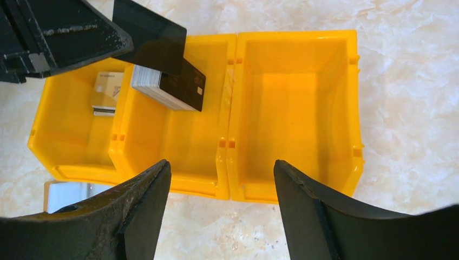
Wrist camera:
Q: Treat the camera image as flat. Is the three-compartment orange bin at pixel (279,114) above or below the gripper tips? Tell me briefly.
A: The three-compartment orange bin at pixel (279,114) appears above the gripper tips in the camera image.
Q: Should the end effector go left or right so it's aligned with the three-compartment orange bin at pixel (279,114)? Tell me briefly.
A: That's right.
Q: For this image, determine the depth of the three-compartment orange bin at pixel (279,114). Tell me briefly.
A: The three-compartment orange bin at pixel (279,114) sits about 303 millimetres away.
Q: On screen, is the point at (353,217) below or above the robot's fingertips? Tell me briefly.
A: The point at (353,217) appears below the robot's fingertips in the photo.
